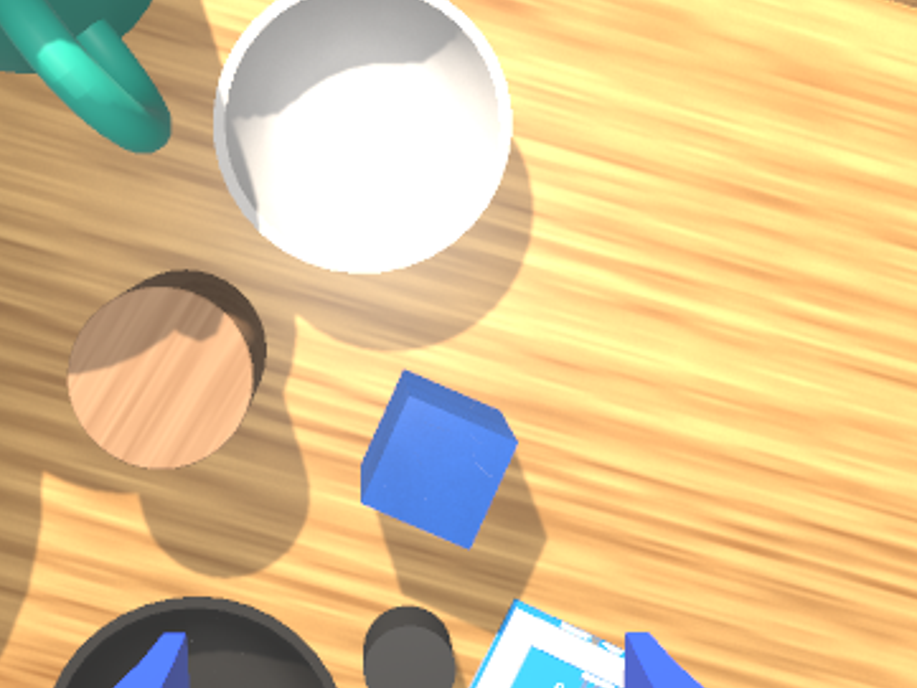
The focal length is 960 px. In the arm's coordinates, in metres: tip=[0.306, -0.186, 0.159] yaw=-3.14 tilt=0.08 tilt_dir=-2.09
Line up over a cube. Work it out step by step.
Cube: pixel (435, 460)
Going straight down, the gripper lands at: (378, 374)
Gap right in the picture ≈ 0.013 m
Gap up in the picture ≈ -0.015 m
Picture right, in the arm's axes = (cos(yaw), sin(yaw)) = (cos(-3.14), sin(-3.14)) = (-1.000, -0.002)
Picture up, in the arm's axes = (-sin(yaw), cos(yaw)) = (0.002, -1.000)
Move = gap right × picture right + gap up × picture up = 0.013 × (-1.000, -0.002) + (-0.015) × (0.002, -1.000) = (-0.013, 0.015) m
Target = tip + move = (0.306, -0.186) + (-0.013, 0.015) = (0.293, -0.171) m
Length of the move = √((-0.013)² + 0.015²) = 0.01985 m
Lined up before moving (within 0.02 m)? 0.01985 < 0.02, so yes
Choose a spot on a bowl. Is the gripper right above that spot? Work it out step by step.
Bowl: pixel (361, 123)
Going straight down, the gripper lands at: (378, 374)
Gap right in the picture ≈ -0.004 m
Gap up in the picture ≈ 0.070 m
Picture right, in the arm's axes = (cos(yaw), sin(yaw)) = (cos(-3.14), sin(-3.14)) = (-1.000, -0.002)
Picture up, in the arm's axes = (-sin(yaw), cos(yaw)) = (0.002, -1.000)
Move = gap right × picture right + gap up × picture up = -0.004 × (-1.000, -0.002) + 0.070 × (0.002, -1.000) = (0.004, -0.070) m
Target = tip + move = (0.306, -0.186) + (0.004, -0.070) = (0.310, -0.256) m
Length of the move = √(0.004² + (-0.070)²) = 0.070 m
Lined up (within 0.02 m)? 0.070 ≥ 0.02, so no
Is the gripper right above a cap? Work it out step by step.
Cap: pixel (407, 661)
Going straight down, the gripper lands at: (378, 374)
Gap right in the picture ≈ 0.006 m
Gap up in the picture ≈ -0.076 m
Picture right, in the arm's axes = (cos(yaw), sin(yaw)) = (cos(-3.14), sin(-3.14)) = (-1.000, -0.002)
Picture up, in the arm's axes = (-sin(yaw), cos(yaw)) = (0.002, -1.000)
Move = gap right × picture right + gap up × picture up = 0.006 × (-1.000, -0.002) + (-0.076) × (0.002, -1.000) = (-0.006, 0.076) m
Target = tip + move = (0.306, -0.186) + (-0.006, 0.076) = (0.300, -0.110) m
Length of the move = √((-0.006)² + 0.076²) = 0.076 m
Lined up (within 0.02 m)? 0.076 ≥ 0.02, so no
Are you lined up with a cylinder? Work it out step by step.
Cylinder: pixel (168, 369)
Going straight down, the gripper lands at: (378, 374)
Gap right in the picture ≈ -0.052 m
Gap up in the picture ≈ 0.010 m
Picture right, in the arm's axes = (cos(yaw), sin(yaw)) = (cos(-3.14), sin(-3.14)) = (-1.000, -0.002)
Picture up, in the arm's axes = (-sin(yaw), cos(yaw)) = (0.002, -1.000)
Move = gap right × picture right + gap up × picture up = -0.052 × (-1.000, -0.002) + 0.010 × (0.002, -1.000) = (0.052, -0.010) m
Target = tip + move = (0.306, -0.186) + (0.052, -0.010) = (0.358, -0.196) m
Length of the move = √(0.052² + (-0.010)²) = 0.053 m
Lined up (within 0.02 m)? 0.053 ≥ 0.02, so no
